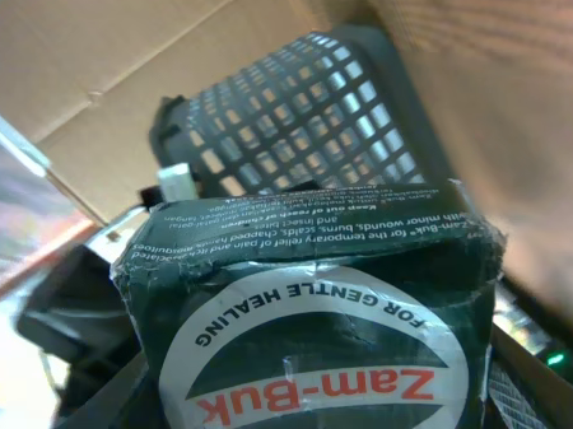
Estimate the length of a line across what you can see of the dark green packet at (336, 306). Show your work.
Real size ~ 5.7 cm
Edges: (127, 306), (493, 306)
Size in the image = 493 - 127 = 366 px
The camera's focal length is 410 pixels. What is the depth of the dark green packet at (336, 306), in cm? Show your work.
Depth = focal length * real size / size in the image = 410 * 5.7 / 366 = 6.4 cm
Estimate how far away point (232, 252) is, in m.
0.06
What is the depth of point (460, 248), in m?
0.06
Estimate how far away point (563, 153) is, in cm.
28.6
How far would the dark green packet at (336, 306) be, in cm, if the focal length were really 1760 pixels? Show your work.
Depth = focal length * real size / size in the image = 1760 * 5.7 / 366 = 27.4 cm
